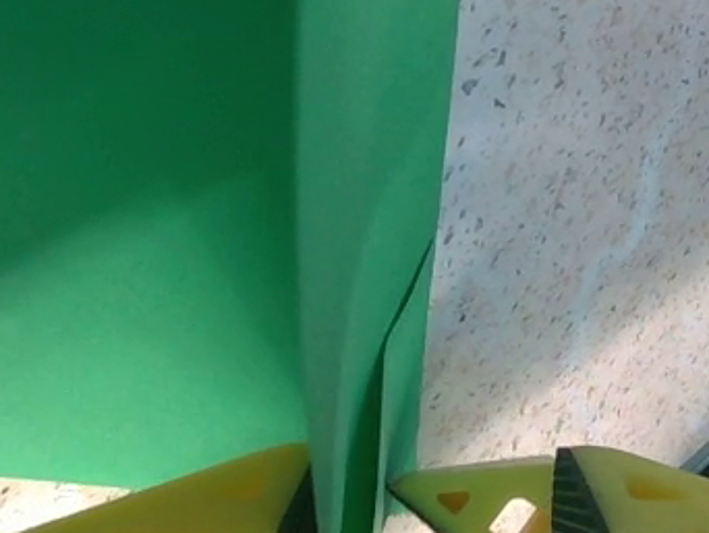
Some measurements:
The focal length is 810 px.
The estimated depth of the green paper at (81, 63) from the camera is 3.7 in.
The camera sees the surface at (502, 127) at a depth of 6.6 in.
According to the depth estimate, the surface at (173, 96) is 4.1 in from the camera.
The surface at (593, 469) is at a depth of 3.2 in.
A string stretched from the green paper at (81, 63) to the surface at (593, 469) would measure 2.8 in.
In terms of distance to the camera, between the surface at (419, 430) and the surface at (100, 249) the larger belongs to the surface at (419, 430).
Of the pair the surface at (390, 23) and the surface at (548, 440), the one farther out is the surface at (548, 440).
